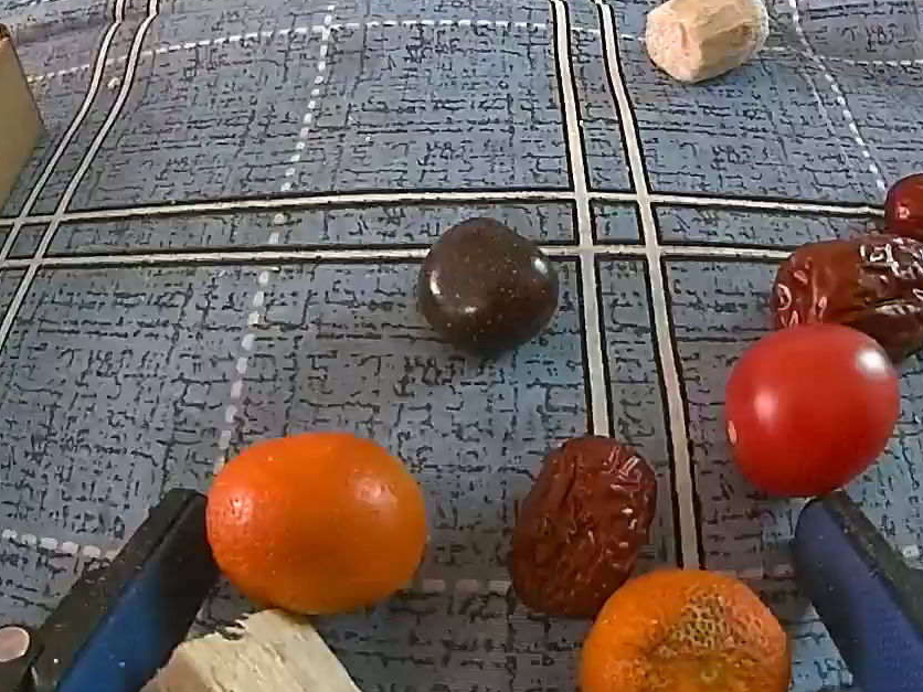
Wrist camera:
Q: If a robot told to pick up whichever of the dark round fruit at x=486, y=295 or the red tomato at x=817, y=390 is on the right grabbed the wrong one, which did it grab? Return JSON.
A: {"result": "the dark round fruit"}
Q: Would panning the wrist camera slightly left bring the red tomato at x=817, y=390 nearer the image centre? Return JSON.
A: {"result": "no"}
